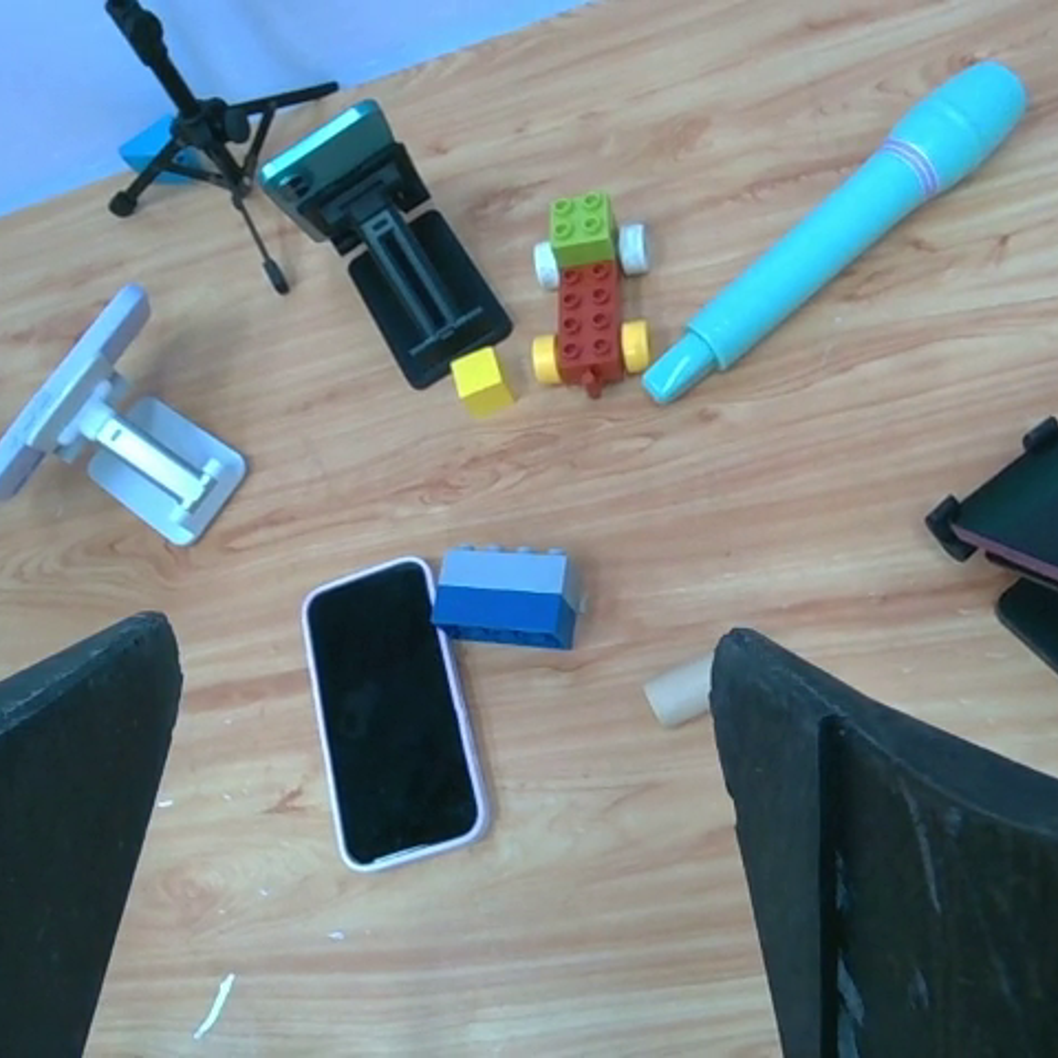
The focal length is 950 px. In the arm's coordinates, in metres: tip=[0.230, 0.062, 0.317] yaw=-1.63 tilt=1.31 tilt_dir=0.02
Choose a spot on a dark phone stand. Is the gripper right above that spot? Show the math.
Dark phone stand: at (426, 292)
Spot straight below the gripper: (693, 837)
Gap right in the picture ≈ -0.115 m
Gap up in the picture ≈ 0.295 m
Picture right, in the arm's axes = (cos(yaw), sin(yaw)) = (cos(-1.63), sin(-1.63)) = (-0.059, -0.998)
Picture up, in the arm's axes = (-sin(yaw), cos(yaw)) = (0.998, -0.059)
Move = gap right · picture right + gap up · picture up = -0.115 · (-0.059, -0.998) + 0.295 · (0.998, -0.059) = (0.301, 0.097) m
Goal = tip + move = (0.230, 0.062) + (0.301, 0.097) = (0.531, 0.159) m
Length of the move = √(0.301² + 0.097²) = 0.316 m
Lined up (within 0.02 m)? 0.316 ≥ 0.02, so no
